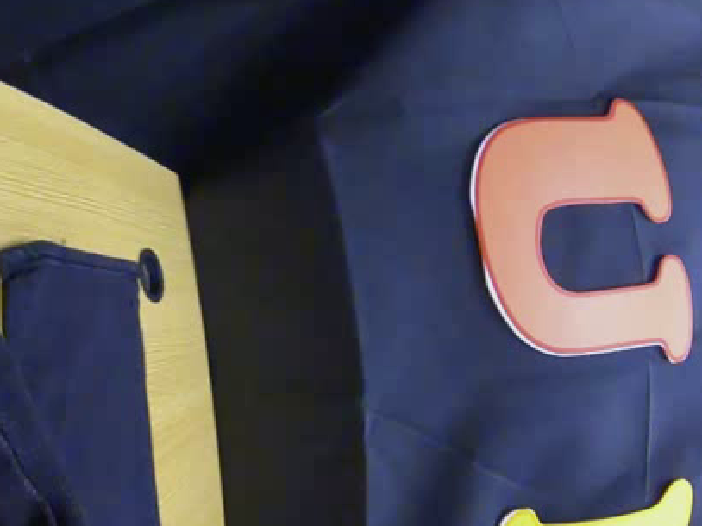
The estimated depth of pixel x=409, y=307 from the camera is 0.597 m.
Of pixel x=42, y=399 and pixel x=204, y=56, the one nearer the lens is pixel x=42, y=399.
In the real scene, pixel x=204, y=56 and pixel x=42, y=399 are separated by 0.533 m, point to point.
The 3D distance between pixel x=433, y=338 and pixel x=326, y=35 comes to 0.412 m.
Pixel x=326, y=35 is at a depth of 0.638 m.
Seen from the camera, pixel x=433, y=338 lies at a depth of 0.594 m.
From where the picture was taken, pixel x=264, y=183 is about 0.640 m away.
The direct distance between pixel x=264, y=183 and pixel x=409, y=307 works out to 0.227 m.
